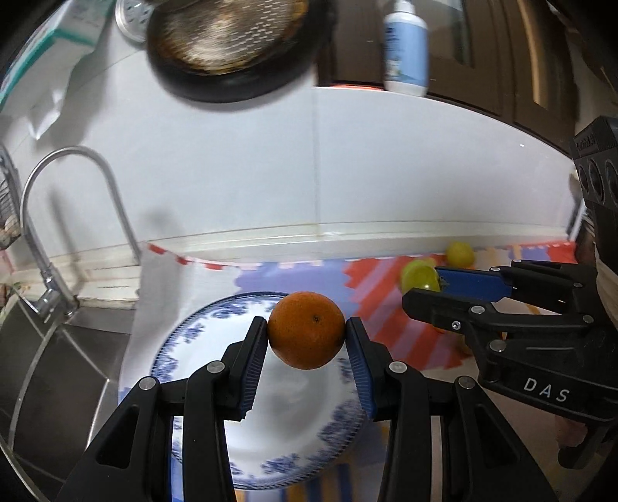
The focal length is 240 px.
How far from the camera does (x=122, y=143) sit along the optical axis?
8.93 inches

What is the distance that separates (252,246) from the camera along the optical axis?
325 millimetres

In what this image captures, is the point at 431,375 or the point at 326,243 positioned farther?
the point at 326,243

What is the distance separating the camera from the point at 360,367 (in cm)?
8.6

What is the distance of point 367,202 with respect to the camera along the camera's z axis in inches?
12.27

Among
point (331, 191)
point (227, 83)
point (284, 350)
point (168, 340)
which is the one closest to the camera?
point (284, 350)

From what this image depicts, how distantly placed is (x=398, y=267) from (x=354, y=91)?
0.248m

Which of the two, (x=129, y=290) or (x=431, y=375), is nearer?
(x=431, y=375)

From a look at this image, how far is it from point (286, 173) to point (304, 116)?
3.02 inches

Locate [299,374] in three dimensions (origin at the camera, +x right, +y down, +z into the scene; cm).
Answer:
(-0.6, 10.5, 20.6)

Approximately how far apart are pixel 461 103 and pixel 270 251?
1.353 feet

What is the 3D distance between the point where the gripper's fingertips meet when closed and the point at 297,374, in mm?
103

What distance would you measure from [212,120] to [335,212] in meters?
0.203

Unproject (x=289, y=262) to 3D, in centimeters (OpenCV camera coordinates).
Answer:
(-2.4, 0.1, 33.9)

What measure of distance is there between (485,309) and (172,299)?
31.9 centimetres

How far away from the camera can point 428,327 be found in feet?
0.798

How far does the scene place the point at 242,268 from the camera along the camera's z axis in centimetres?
33.3

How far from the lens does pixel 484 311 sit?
8.8cm

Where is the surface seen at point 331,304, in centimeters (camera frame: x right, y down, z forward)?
(1.3, 2.2, 12.0)

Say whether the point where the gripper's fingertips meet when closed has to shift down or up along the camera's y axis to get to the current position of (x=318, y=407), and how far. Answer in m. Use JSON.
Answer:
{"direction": "down", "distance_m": 0.089}

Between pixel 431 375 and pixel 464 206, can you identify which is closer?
pixel 431 375

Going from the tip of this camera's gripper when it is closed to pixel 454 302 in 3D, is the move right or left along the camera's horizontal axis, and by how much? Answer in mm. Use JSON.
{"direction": "right", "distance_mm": 77}

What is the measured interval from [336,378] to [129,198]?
36.7 cm

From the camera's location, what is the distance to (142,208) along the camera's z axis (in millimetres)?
289

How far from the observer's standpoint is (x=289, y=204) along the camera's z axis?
1.012ft

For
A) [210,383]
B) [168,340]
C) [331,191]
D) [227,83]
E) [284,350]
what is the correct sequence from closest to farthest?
[210,383]
[284,350]
[227,83]
[168,340]
[331,191]

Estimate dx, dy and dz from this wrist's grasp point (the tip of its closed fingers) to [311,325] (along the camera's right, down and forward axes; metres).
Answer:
(0.003, -0.005, -0.022)
